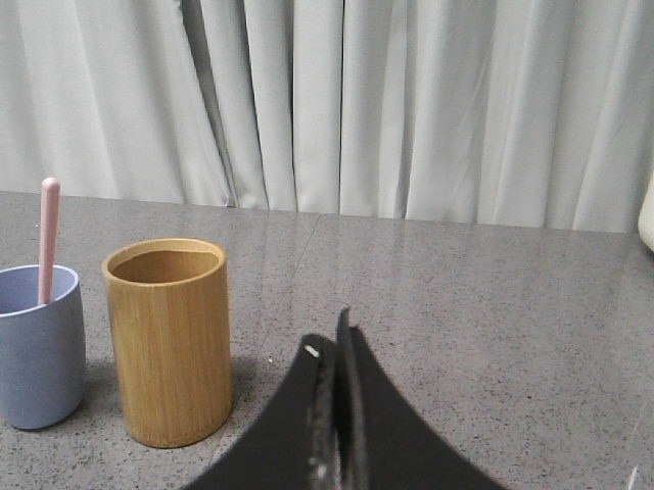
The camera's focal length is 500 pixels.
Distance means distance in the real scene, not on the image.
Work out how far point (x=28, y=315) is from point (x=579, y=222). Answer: 74.1cm
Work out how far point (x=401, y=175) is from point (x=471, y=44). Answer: 21.2cm
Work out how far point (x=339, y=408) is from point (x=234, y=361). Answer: 37.7cm
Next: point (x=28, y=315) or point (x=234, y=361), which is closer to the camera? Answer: point (x=28, y=315)
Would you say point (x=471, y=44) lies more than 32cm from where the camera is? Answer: yep
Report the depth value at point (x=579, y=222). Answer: 77.9cm
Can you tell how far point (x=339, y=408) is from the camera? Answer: 9.6cm
